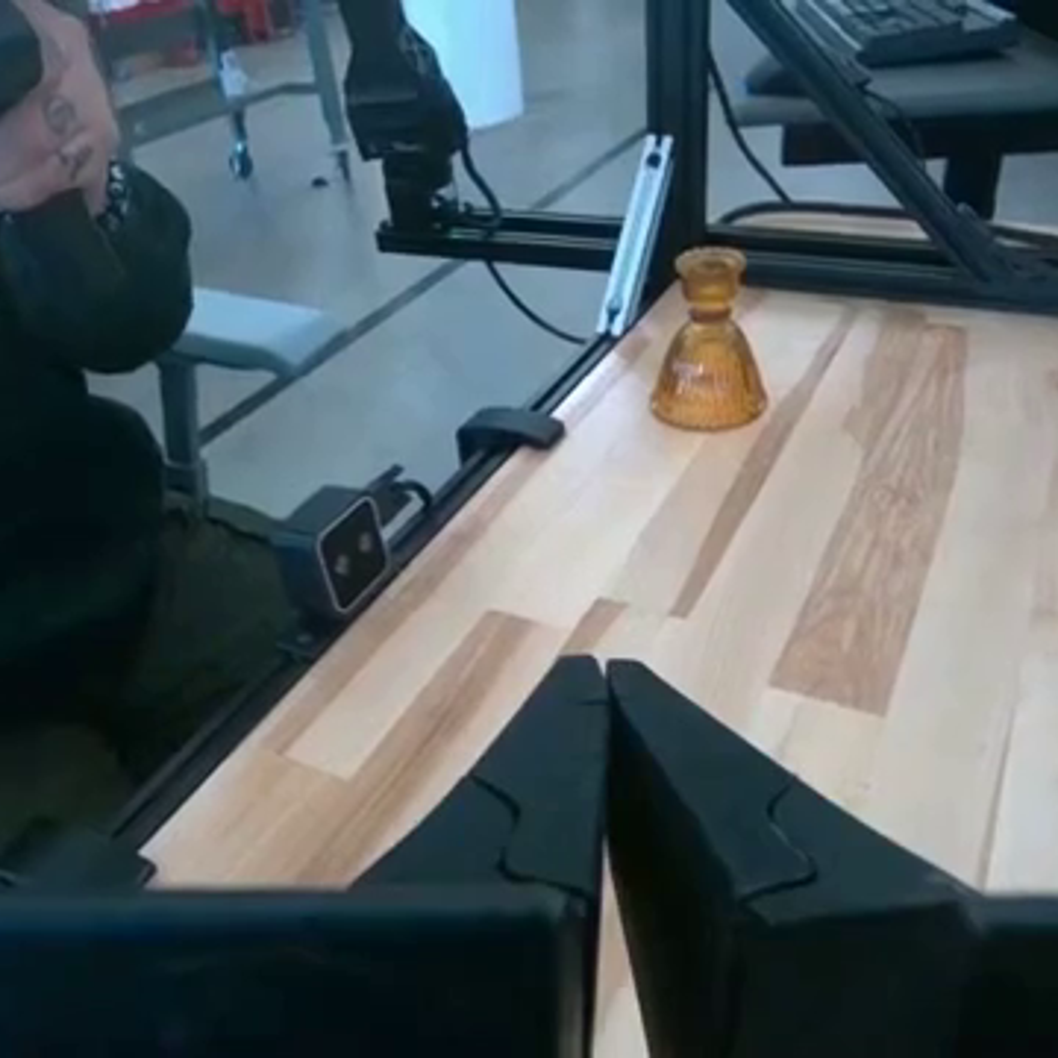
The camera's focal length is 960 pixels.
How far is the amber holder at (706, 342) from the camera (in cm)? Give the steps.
Real size: about 10.2 cm
Opposite edges: (708, 248), (708, 430)
Apparent size = 430 - 248 = 182 px
Depth = focal length * real size / apparent size = 960 * 10.2 / 182 = 53.8 cm
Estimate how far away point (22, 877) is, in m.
0.337
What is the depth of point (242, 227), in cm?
378.0
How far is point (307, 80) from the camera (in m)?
4.279
